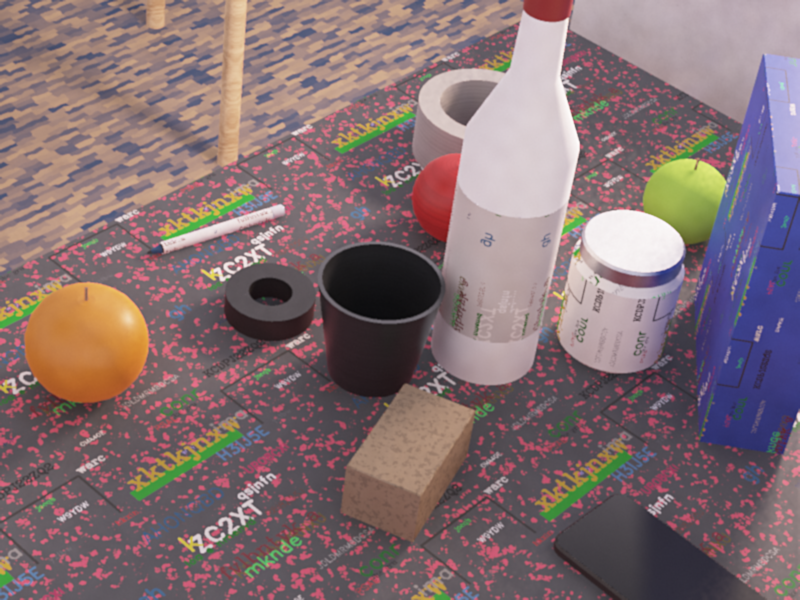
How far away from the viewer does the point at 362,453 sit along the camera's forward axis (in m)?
1.087

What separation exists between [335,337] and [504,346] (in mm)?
121

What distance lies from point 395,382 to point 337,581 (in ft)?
0.574

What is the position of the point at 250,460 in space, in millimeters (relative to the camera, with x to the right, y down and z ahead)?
(-99, 106, 1132)

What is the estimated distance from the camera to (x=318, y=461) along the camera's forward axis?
44.82 inches

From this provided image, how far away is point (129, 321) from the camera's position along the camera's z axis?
1.127 meters

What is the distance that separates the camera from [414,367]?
3.911 feet

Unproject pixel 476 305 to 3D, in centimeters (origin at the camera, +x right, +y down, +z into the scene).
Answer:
(5.2, 0.4, 117.2)

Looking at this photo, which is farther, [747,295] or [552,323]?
[552,323]

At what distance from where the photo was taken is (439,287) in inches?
46.10

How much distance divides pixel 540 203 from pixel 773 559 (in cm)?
27.8

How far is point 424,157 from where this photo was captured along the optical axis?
140.2cm

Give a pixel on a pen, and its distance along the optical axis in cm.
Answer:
(218, 230), 130.5 cm

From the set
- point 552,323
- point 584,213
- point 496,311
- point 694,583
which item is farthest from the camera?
point 584,213

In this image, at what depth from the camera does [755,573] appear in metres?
1.104

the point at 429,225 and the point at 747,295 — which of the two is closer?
the point at 747,295

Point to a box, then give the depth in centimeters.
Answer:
(755, 277), 109.8 centimeters

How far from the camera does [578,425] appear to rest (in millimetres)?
1193

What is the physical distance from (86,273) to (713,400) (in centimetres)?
46.4
